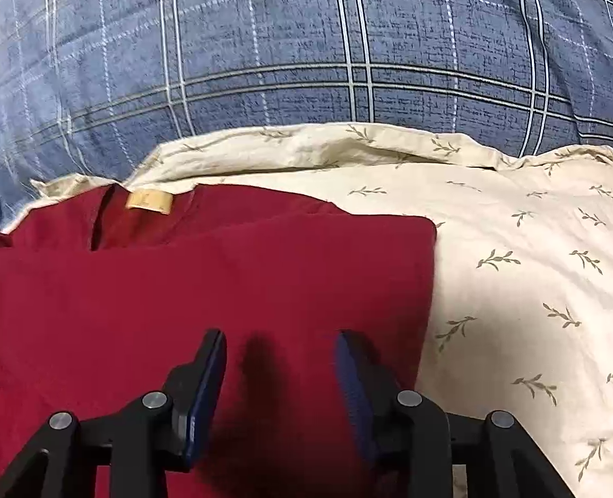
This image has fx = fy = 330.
How far away does the point at column 76, row 75 sit from the point where this was shot in mm?
Answer: 240
distance from the point at column 473, row 129 to the point at column 65, row 183 in mm?
Answer: 430
Find the real distance, not the image one, between the point at column 434, row 312 and the point at column 41, row 51. In mm, please.
Answer: 437
How far into the scene is the point at column 434, row 312, counting from the camera in mm?
Answer: 144
